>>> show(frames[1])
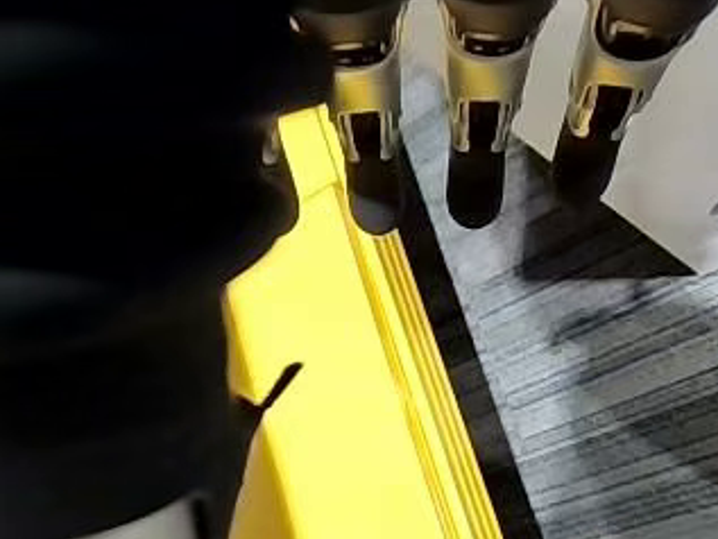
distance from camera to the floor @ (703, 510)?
53.3cm, roughly.
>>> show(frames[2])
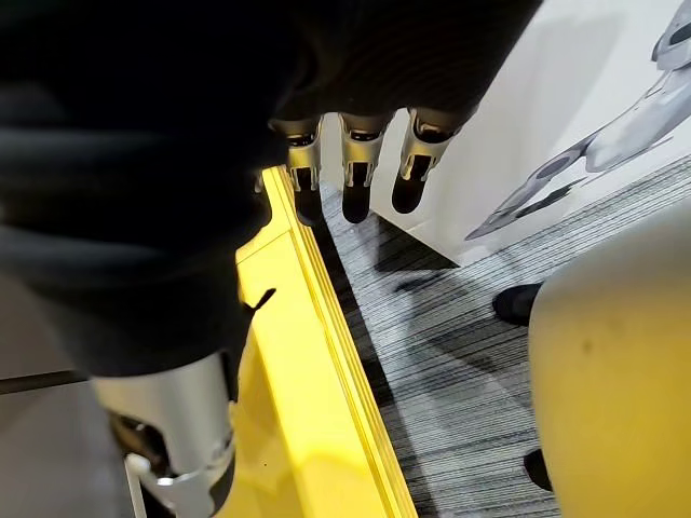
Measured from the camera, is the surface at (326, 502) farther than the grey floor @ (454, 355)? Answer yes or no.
no
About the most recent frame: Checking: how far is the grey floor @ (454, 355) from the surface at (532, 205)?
They're about 30.6cm apart.
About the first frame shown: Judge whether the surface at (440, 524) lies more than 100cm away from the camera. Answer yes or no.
no
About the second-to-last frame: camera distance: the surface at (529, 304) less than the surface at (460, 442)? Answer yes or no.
no
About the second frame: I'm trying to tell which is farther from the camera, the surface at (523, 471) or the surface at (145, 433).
I'd go with the surface at (523, 471).
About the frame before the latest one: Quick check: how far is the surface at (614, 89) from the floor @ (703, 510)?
Around 53.6cm, point to point.
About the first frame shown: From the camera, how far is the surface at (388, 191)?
Maybe 15.6cm.
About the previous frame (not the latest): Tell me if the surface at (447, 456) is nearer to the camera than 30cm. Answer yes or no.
no
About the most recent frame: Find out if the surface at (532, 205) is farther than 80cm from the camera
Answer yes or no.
no
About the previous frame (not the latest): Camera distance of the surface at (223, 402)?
The surface at (223, 402) sits about 7.2cm away.
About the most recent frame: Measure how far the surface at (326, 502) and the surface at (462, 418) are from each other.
Looks like 27.3cm.
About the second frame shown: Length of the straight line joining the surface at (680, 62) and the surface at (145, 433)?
31.7cm or so.
